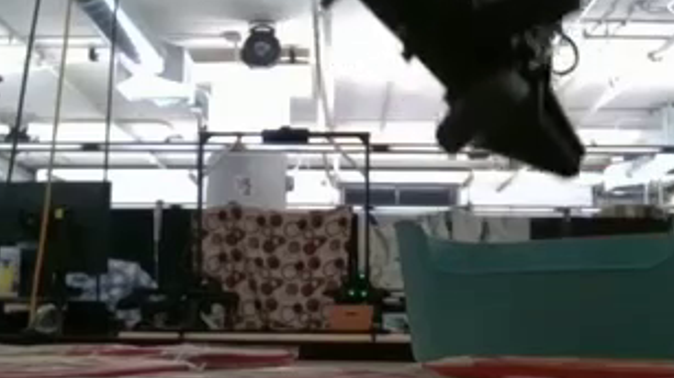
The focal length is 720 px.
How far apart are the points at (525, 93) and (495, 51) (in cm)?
6.6
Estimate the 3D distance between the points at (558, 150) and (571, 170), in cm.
1.8
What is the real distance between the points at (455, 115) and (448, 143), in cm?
1.8
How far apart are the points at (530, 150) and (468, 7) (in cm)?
10.1
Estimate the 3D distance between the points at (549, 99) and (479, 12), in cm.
9.5
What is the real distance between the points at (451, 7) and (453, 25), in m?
0.011
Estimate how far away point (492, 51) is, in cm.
46.5
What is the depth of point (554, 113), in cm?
51.4
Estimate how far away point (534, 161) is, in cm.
48.1
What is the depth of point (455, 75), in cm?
47.8
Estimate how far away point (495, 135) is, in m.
0.472
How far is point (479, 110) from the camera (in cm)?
41.4
